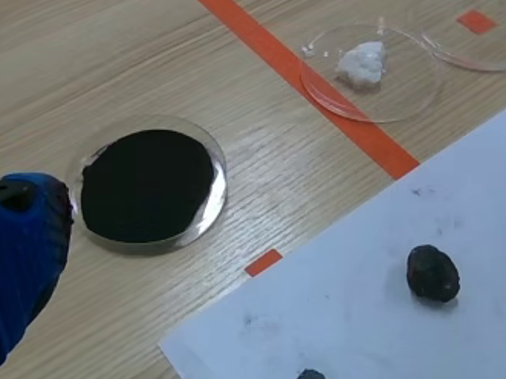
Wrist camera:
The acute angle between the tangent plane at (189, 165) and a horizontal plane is 1°.
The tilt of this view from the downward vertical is 37°.
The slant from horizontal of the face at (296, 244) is 0°.
